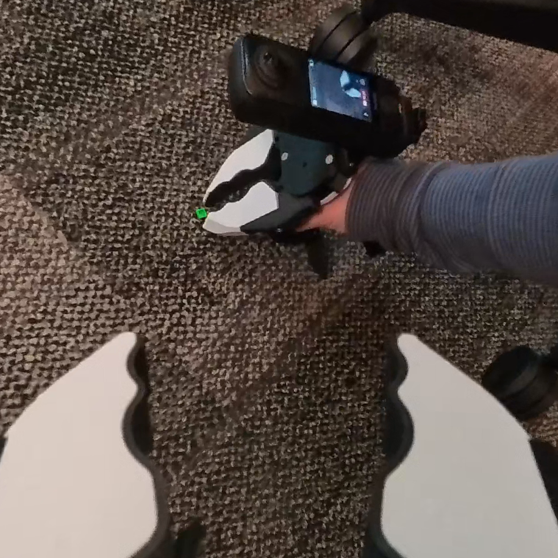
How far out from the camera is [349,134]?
31.8 centimetres

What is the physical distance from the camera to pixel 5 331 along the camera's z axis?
332mm

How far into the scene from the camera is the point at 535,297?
22.47 inches

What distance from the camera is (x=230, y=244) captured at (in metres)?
0.436

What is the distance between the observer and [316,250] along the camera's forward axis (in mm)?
470

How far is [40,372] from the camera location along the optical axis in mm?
329

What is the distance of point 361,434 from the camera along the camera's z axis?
0.409 metres
